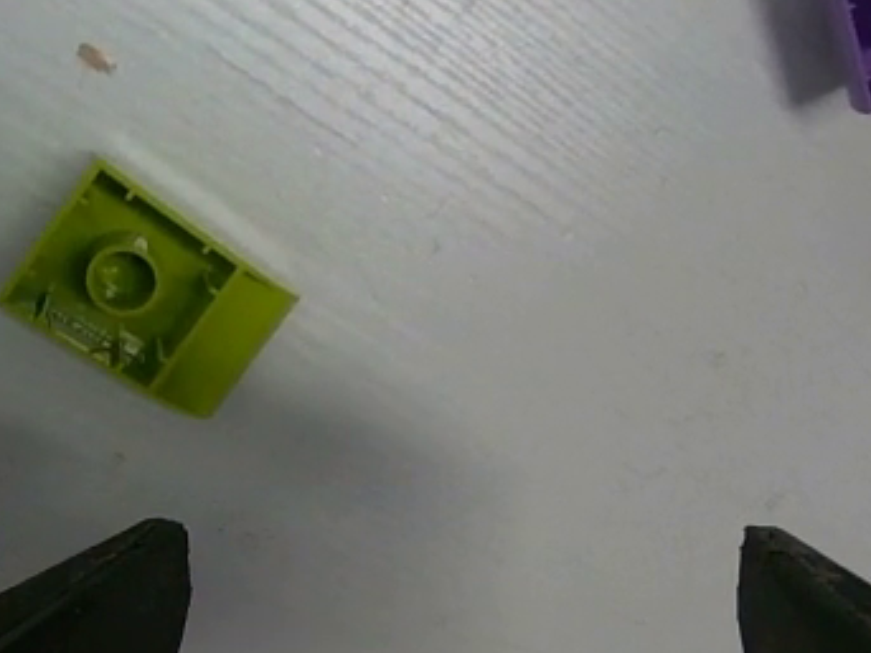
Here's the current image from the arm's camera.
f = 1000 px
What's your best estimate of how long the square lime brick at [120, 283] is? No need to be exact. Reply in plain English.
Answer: Somewhere around 2 in.
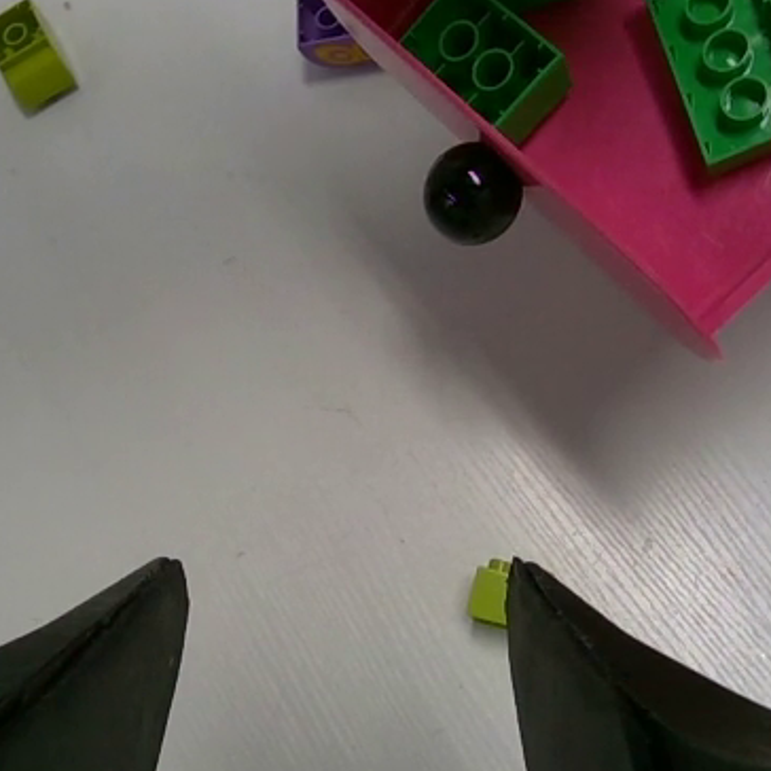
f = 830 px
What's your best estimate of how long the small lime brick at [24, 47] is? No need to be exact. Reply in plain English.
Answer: Somewhere around 2 in.
